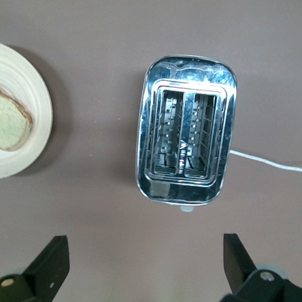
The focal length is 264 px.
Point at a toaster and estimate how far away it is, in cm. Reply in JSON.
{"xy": [186, 139], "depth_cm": 43.2}
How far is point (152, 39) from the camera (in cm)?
57.8
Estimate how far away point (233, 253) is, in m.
0.13
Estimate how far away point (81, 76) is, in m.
0.59
